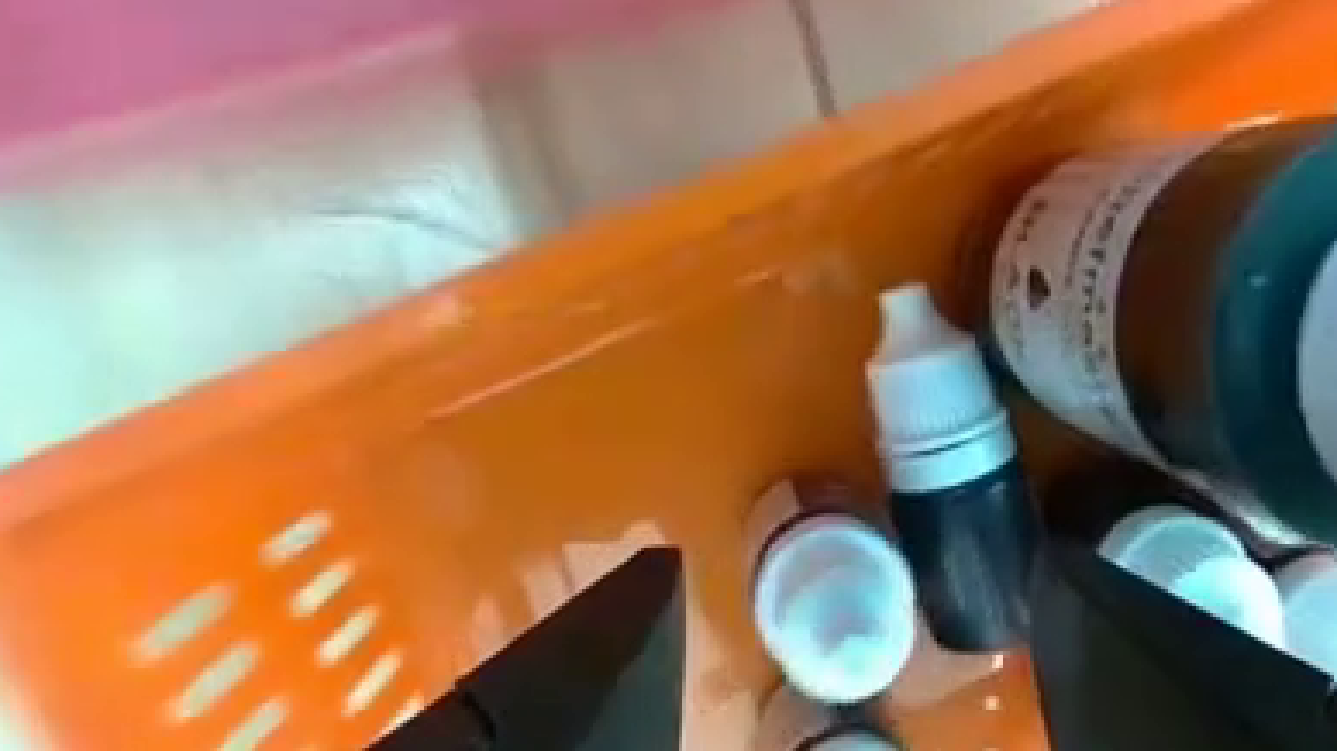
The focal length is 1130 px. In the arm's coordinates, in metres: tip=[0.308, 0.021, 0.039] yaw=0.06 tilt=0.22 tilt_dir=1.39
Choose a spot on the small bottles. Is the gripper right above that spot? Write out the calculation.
Small bottles: at (928, 473)
Where the gripper would land: (865, 560)
Gap right in the picture ≈ 0.010 m
Gap up in the picture ≈ 0.005 m
Picture right, in the arm's axes = (cos(yaw), sin(yaw)) = (cos(0.06), sin(0.06)) = (0.998, 0.060)
Picture up, in the arm's axes = (-sin(yaw), cos(yaw)) = (-0.060, 0.998)
Move = gap right × picture right + gap up × picture up = 0.010 × (0.998, 0.060) + 0.005 × (-0.060, 0.998) = (0.010, 0.006) m
Goal = tip + move = (0.308, 0.021) + (0.010, 0.006) = (0.318, 0.027) m
Length of the move = √(0.010² + 0.006²) = 0.012 m
Lined up (within 0.02 m)? 0.012 < 0.02, so yes
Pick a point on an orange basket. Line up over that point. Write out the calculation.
Orange basket: at (201, 628)
Where the gripper would land: (865, 560)
Gap right in the picture ≈ -0.070 m
Gap up in the picture ≈ -0.006 m
Picture right, in the arm's axes = (cos(yaw), sin(yaw)) = (cos(0.06), sin(0.06)) = (0.998, 0.060)
Picture up, in the arm's axes = (-sin(yaw), cos(yaw)) = (-0.060, 0.998)
Move = gap right × picture right + gap up × picture up = -0.070 × (0.998, 0.060) + (-0.006) × (-0.060, 0.998) = (-0.070, -0.010) m
Goal = tip + move = (0.308, 0.021) + (-0.070, -0.010) = (0.238, 0.011) m
Length of the move = √((-0.070)² + (-0.010)²) = 0.071 m
Lined up already (within 0.02 m)? 0.071 ≥ 0.02, so no
